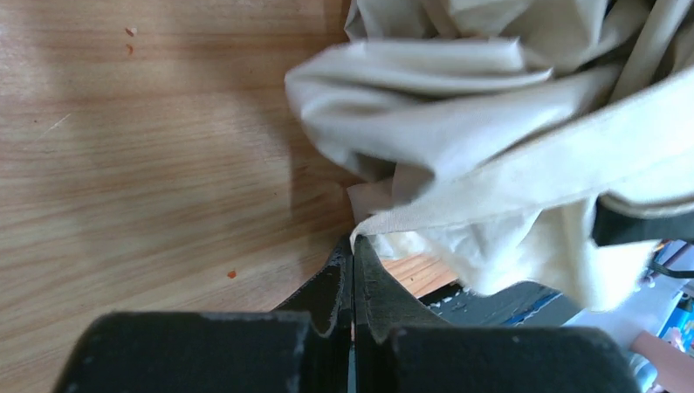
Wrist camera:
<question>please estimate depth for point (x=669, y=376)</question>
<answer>approx. 56.8 centimeters</answer>
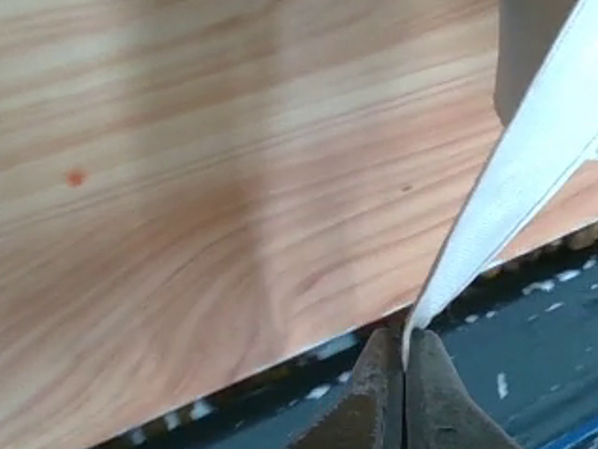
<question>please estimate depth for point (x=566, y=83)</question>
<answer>approx. 10.8 centimeters</answer>
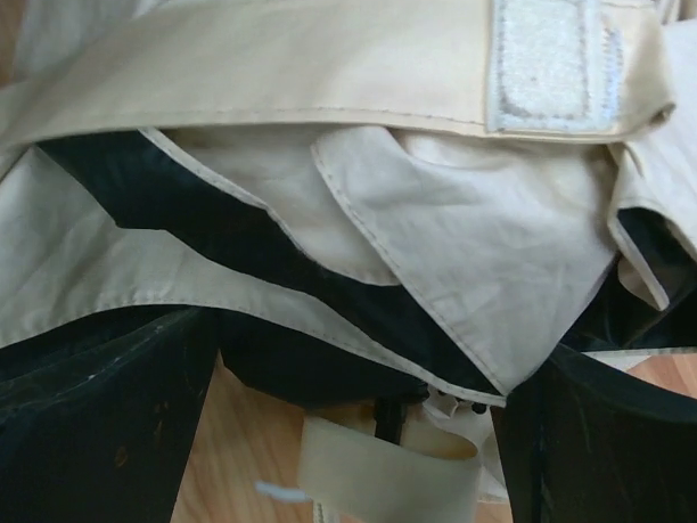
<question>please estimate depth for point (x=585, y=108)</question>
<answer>approx. 7.7 centimeters</answer>
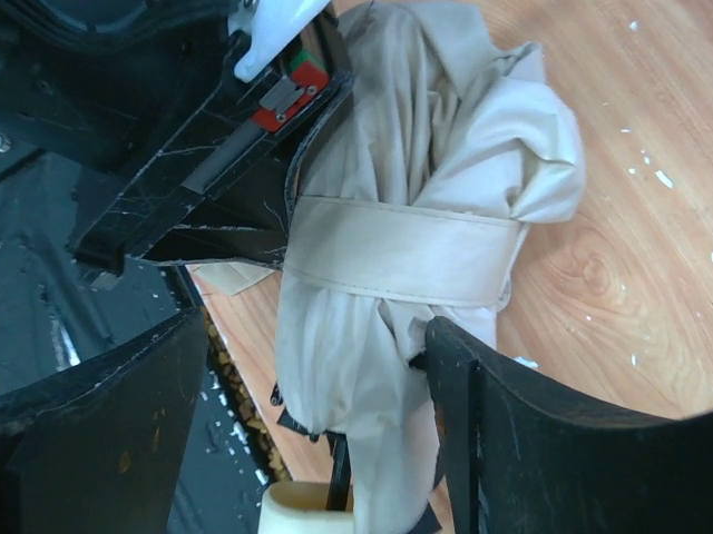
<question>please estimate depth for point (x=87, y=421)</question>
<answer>approx. 7.8 centimeters</answer>
